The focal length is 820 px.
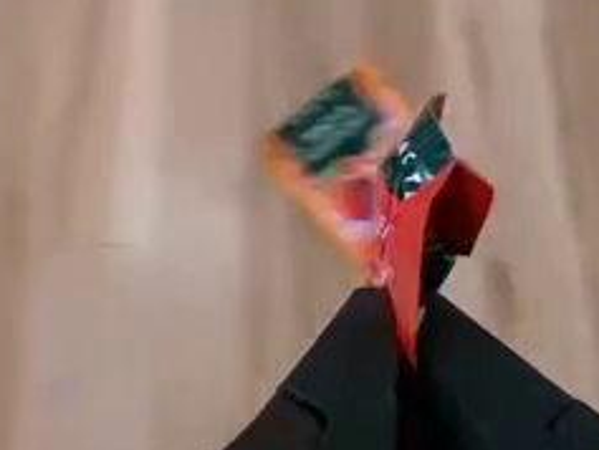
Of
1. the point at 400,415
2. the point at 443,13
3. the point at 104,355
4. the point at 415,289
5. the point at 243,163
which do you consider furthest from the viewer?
the point at 443,13

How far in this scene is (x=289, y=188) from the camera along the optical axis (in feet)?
1.063

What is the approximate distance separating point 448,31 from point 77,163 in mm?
172

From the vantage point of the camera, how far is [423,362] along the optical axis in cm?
8.6

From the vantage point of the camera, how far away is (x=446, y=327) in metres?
0.093

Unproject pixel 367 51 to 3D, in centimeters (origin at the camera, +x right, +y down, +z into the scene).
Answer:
(3.0, -7.5, 35.3)

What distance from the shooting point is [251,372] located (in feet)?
0.996

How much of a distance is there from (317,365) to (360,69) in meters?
0.276

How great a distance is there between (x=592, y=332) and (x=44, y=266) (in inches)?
8.59

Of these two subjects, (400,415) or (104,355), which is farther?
(104,355)

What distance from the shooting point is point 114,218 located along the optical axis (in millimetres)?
310

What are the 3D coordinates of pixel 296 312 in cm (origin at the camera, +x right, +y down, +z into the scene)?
(-0.1, 3.3, 31.3)

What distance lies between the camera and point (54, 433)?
284 millimetres

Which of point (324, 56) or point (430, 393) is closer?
point (430, 393)

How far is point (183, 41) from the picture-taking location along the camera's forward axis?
0.337 metres

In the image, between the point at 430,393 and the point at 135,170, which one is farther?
the point at 135,170

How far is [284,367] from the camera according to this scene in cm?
30.7

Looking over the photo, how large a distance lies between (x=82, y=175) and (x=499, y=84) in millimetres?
184

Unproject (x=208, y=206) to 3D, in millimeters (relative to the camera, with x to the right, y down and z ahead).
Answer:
(-35, -8, 319)

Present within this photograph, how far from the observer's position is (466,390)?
0.253 ft

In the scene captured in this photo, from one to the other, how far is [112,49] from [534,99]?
7.27 inches

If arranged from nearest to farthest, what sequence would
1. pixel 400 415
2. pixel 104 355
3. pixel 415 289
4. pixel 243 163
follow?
pixel 400 415 < pixel 415 289 < pixel 104 355 < pixel 243 163

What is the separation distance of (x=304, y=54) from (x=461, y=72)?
7.1cm
